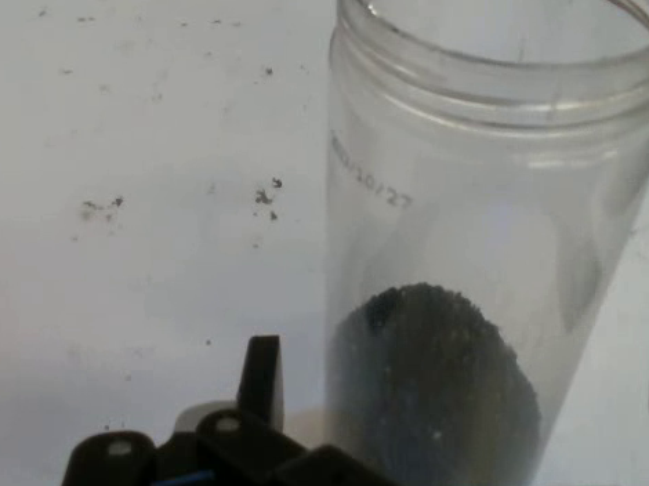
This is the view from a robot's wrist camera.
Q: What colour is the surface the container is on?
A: White or pale grey
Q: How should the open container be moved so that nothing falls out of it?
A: Grip it gently around the sides and keep it upright.
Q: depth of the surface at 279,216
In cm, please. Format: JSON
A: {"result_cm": 35.4}
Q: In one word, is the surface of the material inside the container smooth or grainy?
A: Grainy
